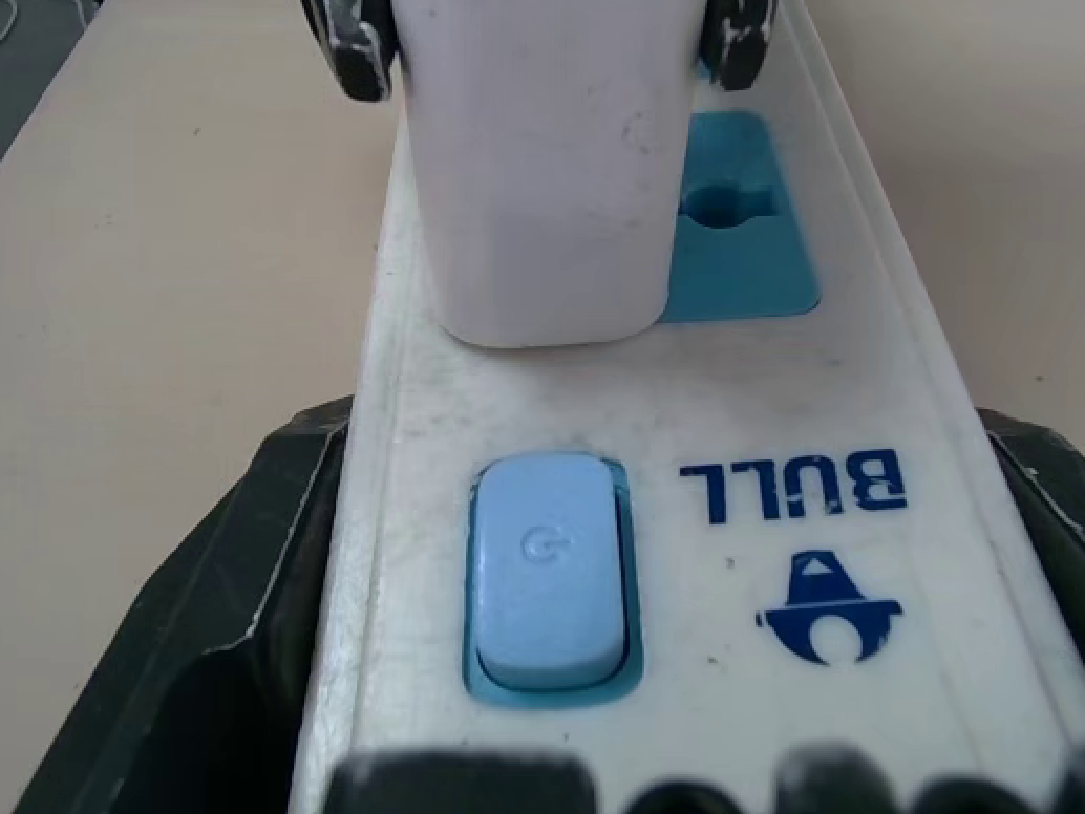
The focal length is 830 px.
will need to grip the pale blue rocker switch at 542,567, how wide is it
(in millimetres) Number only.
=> 12
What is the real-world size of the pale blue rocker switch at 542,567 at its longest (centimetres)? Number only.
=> 1.9
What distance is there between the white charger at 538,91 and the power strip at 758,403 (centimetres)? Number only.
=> 3.4
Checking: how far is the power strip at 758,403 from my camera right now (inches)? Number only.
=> 3.0
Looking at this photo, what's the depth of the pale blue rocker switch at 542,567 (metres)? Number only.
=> 0.065
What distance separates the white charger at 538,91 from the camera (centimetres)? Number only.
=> 6.3
